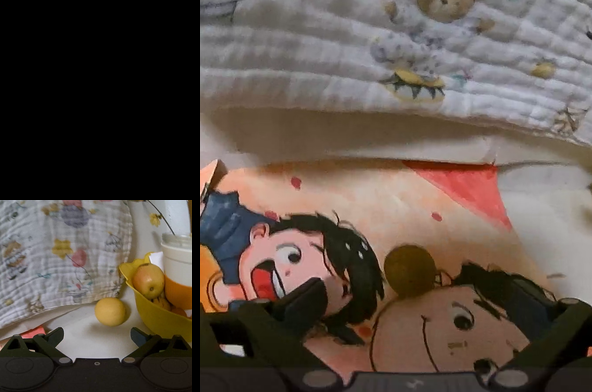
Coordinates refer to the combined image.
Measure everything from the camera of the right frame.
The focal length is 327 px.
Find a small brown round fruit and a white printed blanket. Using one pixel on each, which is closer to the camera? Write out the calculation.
Small brown round fruit: pixel (411, 271), depth ≈ 17.7 cm
White printed blanket: pixel (412, 31), depth ≈ 12.7 cm
Depths: 12.7 < 17.7
Closer: white printed blanket
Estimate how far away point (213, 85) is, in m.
0.08
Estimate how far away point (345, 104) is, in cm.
12.8
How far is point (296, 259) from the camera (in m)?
0.17
